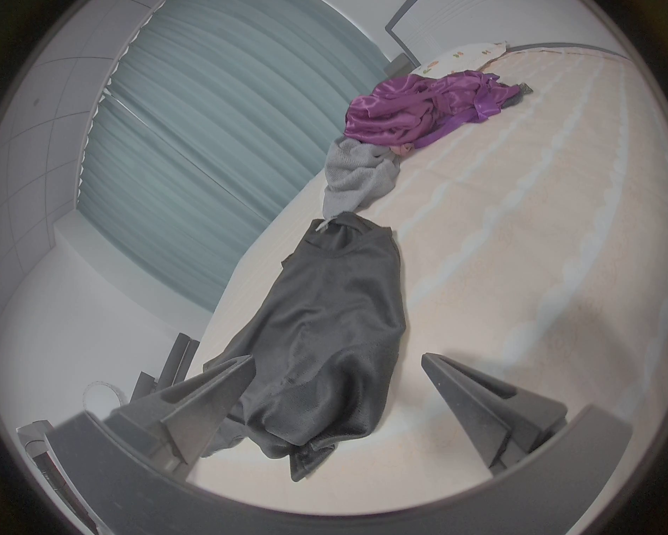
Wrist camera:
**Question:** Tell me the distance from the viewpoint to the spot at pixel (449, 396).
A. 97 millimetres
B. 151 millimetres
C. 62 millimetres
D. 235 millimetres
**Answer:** C

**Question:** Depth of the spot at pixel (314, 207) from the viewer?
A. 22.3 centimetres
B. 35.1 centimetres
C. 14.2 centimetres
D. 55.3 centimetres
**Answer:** D

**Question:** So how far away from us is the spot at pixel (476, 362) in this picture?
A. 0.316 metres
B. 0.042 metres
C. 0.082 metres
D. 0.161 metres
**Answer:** C

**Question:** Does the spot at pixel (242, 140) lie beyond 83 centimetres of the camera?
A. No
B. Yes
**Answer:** B

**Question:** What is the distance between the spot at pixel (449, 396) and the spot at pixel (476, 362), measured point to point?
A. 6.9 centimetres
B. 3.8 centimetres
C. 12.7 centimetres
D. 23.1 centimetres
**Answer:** B

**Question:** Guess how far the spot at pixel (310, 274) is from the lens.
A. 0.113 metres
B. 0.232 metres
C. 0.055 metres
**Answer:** B

